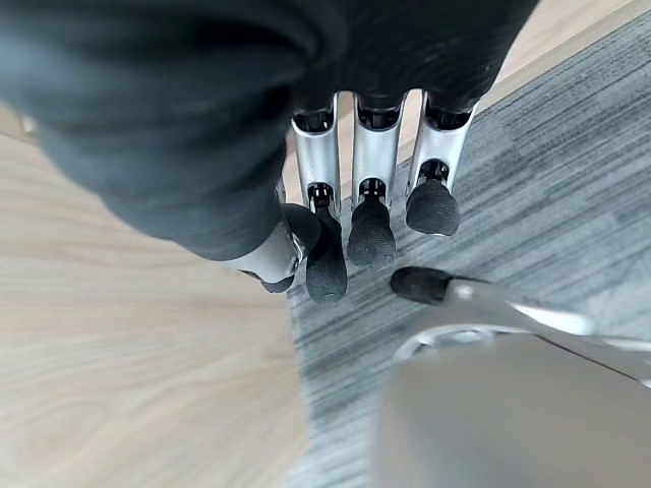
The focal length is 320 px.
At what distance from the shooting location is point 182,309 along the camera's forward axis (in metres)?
0.374

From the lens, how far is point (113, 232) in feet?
1.011

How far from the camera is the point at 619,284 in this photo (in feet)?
1.654

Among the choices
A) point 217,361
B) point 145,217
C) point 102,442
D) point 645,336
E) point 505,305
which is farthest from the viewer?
point 645,336

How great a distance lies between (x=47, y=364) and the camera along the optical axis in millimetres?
233

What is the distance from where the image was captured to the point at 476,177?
22.93 inches

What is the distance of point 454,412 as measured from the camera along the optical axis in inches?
6.76

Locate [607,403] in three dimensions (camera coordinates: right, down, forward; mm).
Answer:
(133, 65, 141)

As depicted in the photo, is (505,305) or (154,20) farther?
(505,305)

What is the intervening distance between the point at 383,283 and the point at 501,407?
46.5cm

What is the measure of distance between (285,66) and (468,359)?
210 mm

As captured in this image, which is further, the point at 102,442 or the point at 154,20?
the point at 102,442

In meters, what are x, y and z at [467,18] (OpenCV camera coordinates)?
(0.028, -0.043, 0.057)

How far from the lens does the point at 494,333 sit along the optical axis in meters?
0.234

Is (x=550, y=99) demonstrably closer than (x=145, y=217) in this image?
No

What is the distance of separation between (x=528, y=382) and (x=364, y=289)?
466 mm

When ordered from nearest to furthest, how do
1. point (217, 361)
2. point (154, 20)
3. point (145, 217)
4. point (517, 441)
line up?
point (154, 20)
point (145, 217)
point (517, 441)
point (217, 361)

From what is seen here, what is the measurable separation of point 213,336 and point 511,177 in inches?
22.08

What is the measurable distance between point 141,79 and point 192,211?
0.024 m

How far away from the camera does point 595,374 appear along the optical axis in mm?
157

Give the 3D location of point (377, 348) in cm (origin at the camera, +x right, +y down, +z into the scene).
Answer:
(13.1, 17.3, 61.9)

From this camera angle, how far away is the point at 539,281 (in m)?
0.540

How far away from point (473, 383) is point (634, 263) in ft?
1.736
